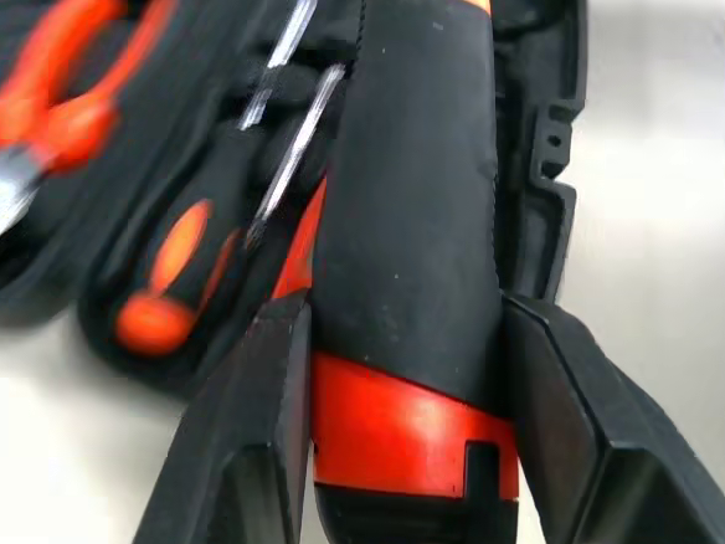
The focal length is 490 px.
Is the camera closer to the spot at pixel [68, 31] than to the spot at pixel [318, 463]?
No

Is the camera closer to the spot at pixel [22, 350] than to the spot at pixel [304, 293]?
No

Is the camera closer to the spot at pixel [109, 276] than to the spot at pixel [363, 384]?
No

